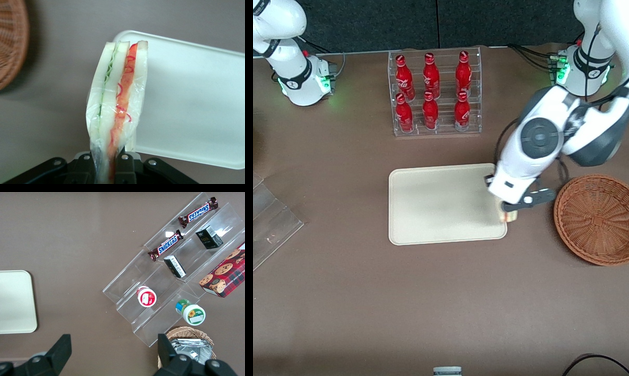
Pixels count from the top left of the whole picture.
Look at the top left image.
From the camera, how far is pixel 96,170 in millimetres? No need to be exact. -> 123
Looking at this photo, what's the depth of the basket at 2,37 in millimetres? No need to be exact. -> 311
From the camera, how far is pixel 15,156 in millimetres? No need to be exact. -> 424
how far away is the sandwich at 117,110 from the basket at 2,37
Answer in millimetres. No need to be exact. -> 303
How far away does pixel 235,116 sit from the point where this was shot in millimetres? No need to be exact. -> 363
